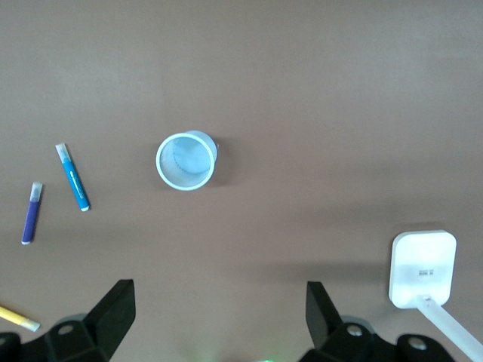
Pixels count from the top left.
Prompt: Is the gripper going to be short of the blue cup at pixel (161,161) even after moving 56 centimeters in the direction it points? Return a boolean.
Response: false

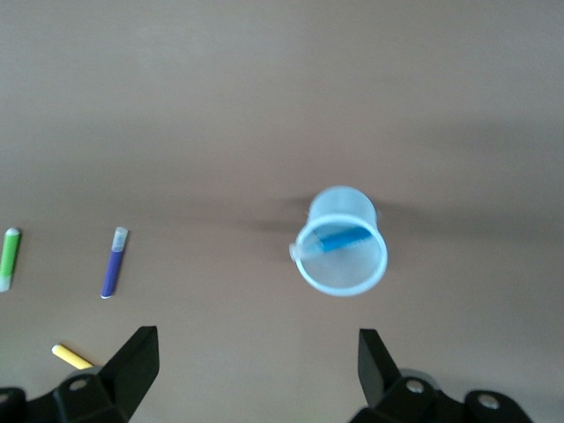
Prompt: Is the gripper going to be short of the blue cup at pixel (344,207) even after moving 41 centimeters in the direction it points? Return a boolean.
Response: false

